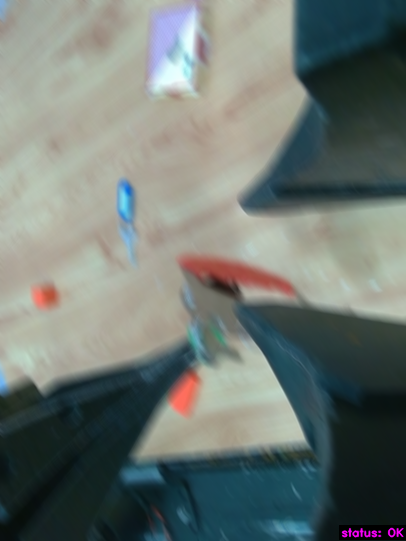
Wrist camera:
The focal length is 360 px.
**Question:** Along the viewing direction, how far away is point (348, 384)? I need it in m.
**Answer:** 0.064 m

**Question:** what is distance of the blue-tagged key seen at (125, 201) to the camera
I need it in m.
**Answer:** 0.459 m

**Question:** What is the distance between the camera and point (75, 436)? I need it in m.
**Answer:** 0.135 m

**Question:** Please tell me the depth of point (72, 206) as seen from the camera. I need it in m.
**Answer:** 0.518 m

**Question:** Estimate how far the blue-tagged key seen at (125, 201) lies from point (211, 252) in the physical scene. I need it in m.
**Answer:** 0.133 m

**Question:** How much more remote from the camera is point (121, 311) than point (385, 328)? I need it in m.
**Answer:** 0.395 m

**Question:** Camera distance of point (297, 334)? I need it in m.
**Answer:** 0.098 m

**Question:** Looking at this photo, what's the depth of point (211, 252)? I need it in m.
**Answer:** 0.419 m

